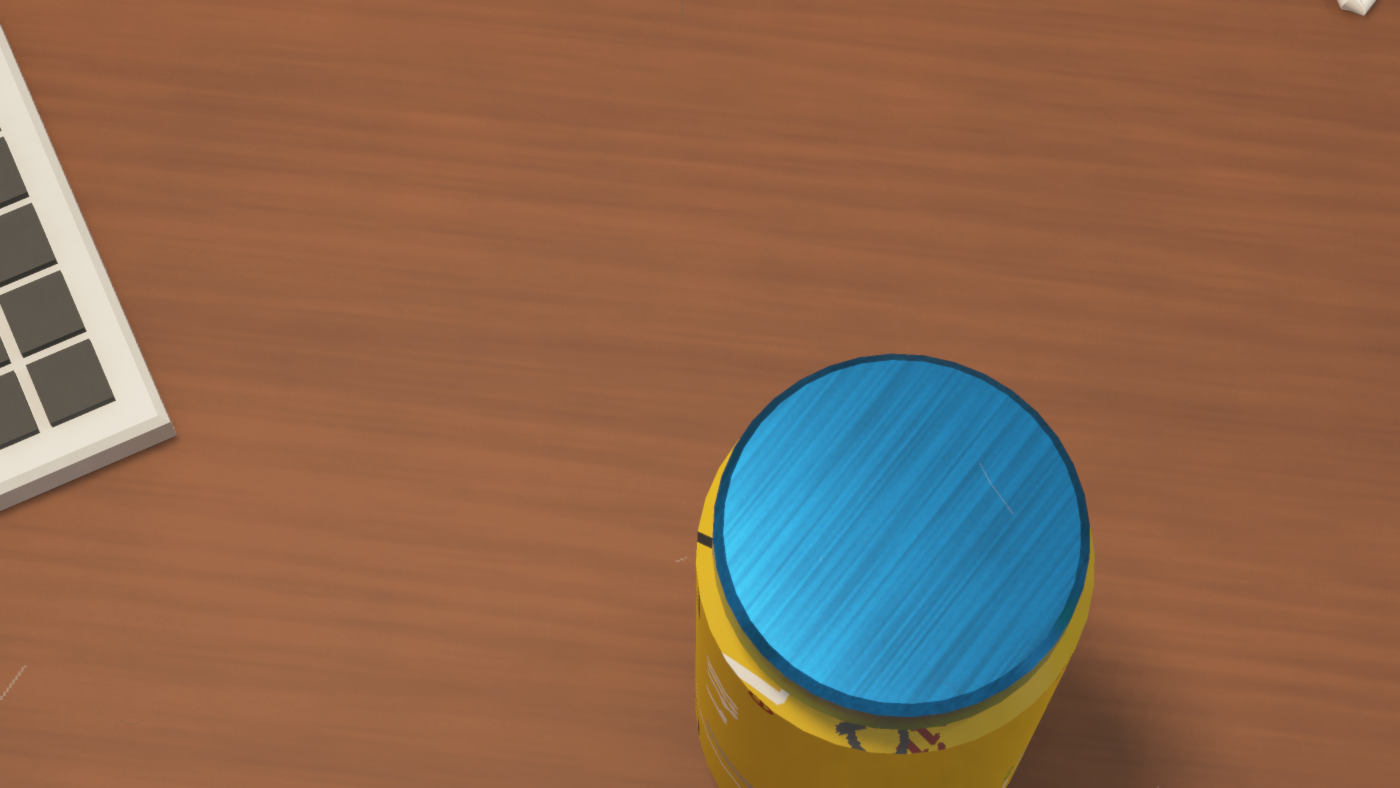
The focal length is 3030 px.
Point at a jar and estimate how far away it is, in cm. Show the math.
Location: (887, 582)
Edges: (696, 570), (1093, 570)
Size in pixels = 1093 - 696 = 397 px
Actual size ~ 7.5 cm
Depth = focal length * actual size / size in pixels = 3030 * 7.5 / 397 = 57.2 cm
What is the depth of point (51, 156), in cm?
73.2
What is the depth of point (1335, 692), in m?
0.703
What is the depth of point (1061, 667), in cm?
57.1
